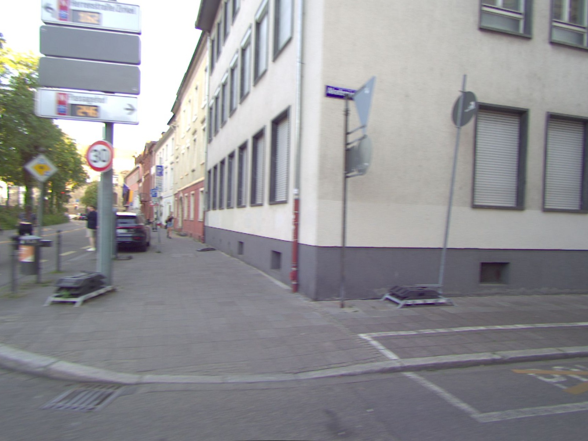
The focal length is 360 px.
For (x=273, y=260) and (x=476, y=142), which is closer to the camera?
(x=476, y=142)

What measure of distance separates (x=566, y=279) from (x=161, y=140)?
42747mm

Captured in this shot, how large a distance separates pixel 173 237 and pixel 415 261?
55.0 ft

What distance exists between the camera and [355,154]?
5906 mm

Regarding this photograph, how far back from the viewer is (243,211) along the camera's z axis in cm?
1145

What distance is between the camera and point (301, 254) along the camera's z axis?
704cm

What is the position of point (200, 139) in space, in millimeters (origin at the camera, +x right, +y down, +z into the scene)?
(-5688, -4666, 21616)

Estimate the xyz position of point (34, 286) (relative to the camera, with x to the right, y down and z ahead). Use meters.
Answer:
(-4.89, 1.19, 6.59)

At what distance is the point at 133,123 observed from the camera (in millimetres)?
6972

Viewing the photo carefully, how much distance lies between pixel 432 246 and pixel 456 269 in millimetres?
731

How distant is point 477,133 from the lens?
772cm

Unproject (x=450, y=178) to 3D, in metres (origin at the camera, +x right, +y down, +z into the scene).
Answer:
(3.06, -0.79, 7.24)

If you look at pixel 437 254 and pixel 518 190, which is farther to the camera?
pixel 518 190

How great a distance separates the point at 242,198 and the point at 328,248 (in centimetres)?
616

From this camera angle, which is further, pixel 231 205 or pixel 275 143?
pixel 231 205

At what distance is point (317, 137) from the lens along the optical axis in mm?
6488

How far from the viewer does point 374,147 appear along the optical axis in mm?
6816

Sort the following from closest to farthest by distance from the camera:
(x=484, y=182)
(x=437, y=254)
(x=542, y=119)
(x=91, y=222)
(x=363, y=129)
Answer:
1. (x=363, y=129)
2. (x=437, y=254)
3. (x=484, y=182)
4. (x=542, y=119)
5. (x=91, y=222)

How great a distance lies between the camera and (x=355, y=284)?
6815mm

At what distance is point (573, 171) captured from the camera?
8575 millimetres

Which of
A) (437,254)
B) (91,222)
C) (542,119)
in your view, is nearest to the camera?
(437,254)

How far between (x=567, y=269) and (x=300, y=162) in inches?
254

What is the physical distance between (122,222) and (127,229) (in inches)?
12.4
